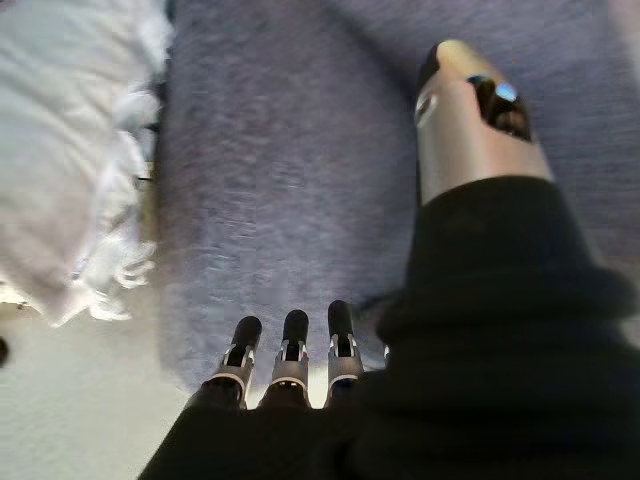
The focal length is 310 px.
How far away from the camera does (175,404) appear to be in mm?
566

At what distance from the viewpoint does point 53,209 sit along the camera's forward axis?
0.266m

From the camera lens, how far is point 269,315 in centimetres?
31.4

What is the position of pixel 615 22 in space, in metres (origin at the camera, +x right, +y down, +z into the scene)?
(0.496, -0.374, 0.500)

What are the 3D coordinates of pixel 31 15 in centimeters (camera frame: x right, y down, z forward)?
(-27.5, -22.0, 28.4)

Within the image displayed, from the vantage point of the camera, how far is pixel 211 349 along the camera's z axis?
28.1cm

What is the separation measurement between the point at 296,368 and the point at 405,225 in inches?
18.53

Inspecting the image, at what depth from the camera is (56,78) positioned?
0.280m

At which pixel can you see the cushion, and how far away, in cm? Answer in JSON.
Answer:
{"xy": [61, 159], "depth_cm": 27.2}

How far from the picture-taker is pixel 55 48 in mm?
284

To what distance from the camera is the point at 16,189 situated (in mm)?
261

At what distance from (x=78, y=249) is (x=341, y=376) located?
0.281 m

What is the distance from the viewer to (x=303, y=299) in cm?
34.6

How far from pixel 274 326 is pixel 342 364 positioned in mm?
223

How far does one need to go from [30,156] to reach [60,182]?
34 mm
